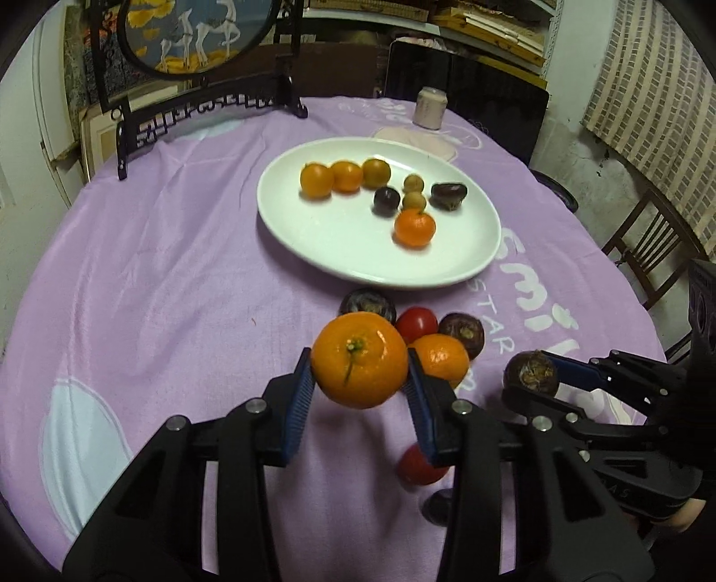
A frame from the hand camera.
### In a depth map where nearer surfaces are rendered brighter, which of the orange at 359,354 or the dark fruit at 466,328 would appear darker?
The dark fruit.

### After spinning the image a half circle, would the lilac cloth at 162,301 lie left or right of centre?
Right.

